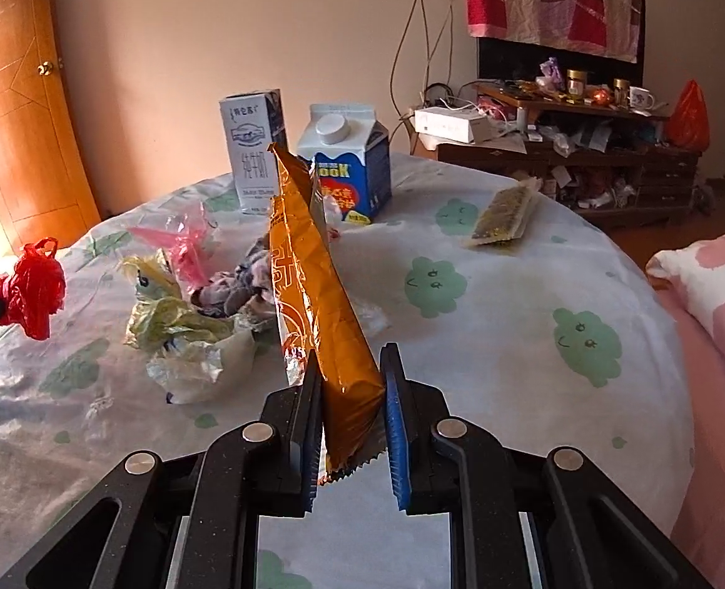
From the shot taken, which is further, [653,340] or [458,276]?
[458,276]

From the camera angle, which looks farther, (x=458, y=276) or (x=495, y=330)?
(x=458, y=276)

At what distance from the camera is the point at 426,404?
91 millimetres

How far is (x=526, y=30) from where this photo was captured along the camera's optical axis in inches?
47.08

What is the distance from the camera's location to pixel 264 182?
1.234 feet

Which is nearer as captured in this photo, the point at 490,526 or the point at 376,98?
the point at 490,526

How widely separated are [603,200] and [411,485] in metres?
1.772

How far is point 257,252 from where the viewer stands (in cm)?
22.5

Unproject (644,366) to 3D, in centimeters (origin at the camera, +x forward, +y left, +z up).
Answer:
(18.3, -16.8, -4.7)

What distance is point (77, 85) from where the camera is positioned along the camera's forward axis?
1275 mm

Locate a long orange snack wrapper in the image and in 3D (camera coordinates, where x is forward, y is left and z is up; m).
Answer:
[319, 290], at (0.121, 0.014, 0.001)

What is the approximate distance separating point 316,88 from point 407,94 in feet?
1.308

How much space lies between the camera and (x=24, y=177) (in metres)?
1.376

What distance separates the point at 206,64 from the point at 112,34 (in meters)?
0.521

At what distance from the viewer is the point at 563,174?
1.371 meters

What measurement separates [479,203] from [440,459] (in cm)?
34.2

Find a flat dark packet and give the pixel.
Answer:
[503, 218]

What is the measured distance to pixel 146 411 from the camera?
0.651ft

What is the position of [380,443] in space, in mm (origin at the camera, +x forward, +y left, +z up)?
(102, -5, -41)
